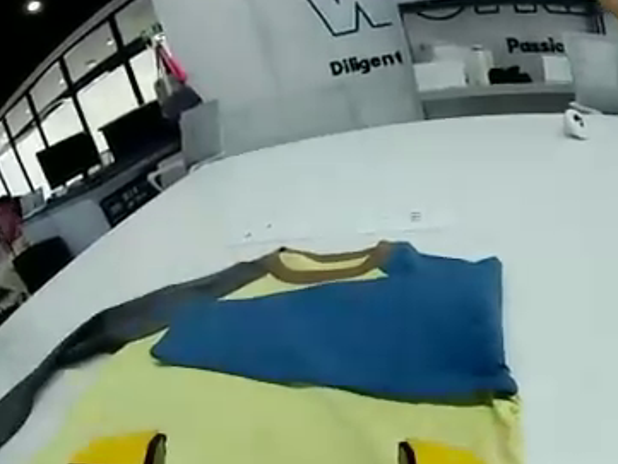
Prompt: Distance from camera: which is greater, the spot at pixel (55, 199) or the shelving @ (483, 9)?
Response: the spot at pixel (55, 199)

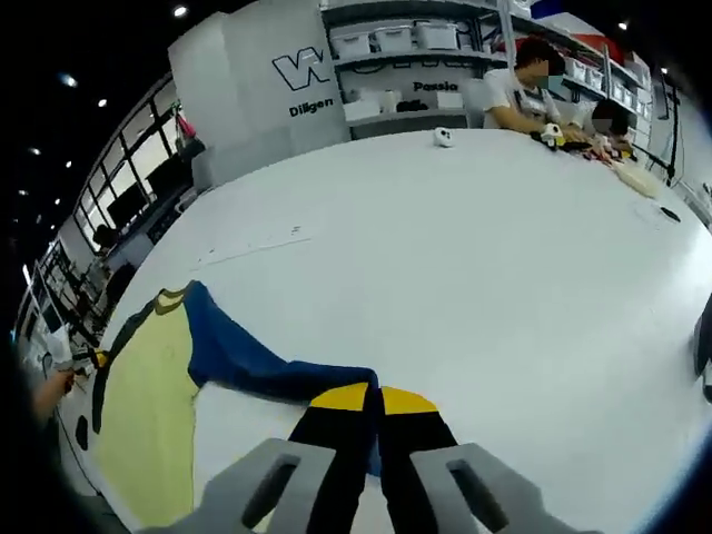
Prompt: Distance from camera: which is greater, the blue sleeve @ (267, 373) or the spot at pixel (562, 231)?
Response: the spot at pixel (562, 231)

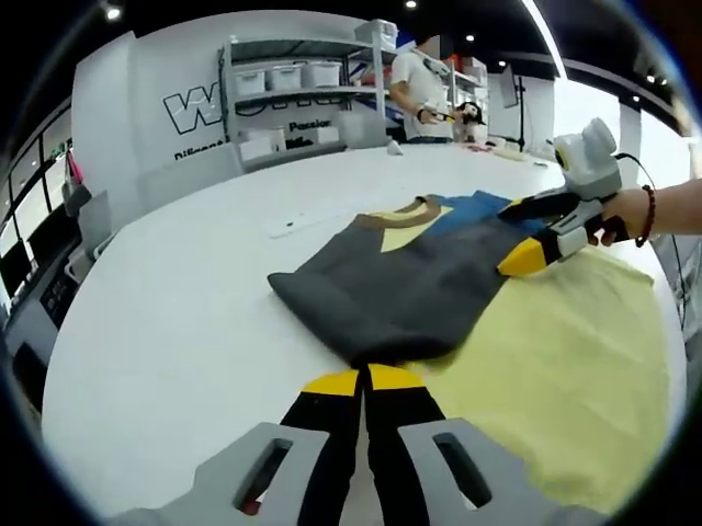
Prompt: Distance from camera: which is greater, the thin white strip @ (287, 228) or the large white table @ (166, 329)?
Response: the thin white strip

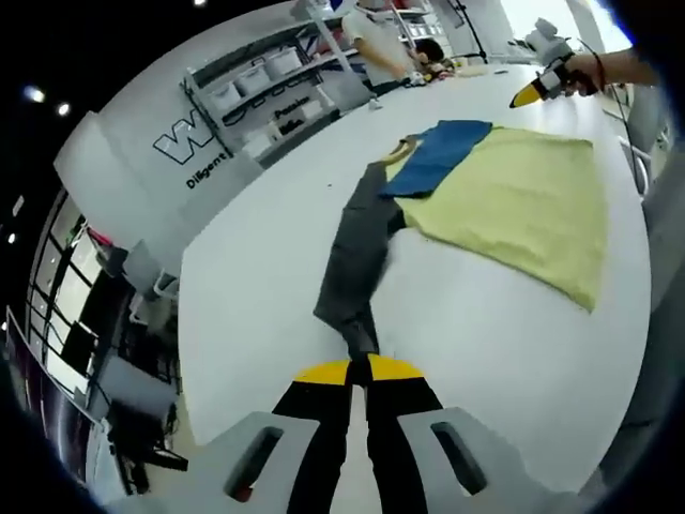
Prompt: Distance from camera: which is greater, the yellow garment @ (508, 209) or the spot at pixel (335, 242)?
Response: the spot at pixel (335, 242)

